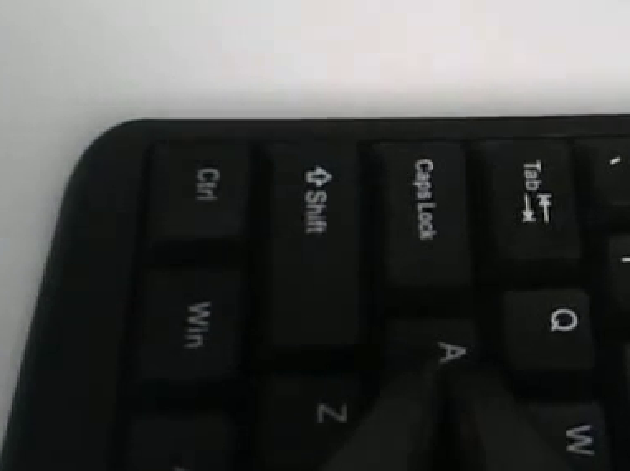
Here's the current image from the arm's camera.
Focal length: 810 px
What's the distance from the claw tips to the key at (192, 318)? Answer in mm. Number only.
45
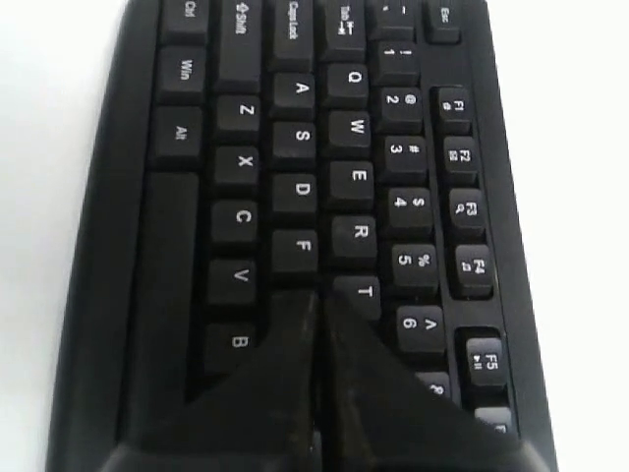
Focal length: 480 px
What's the distance from the claw tips to the keyboard at (221, 353)? Answer in mm. Number only.
34
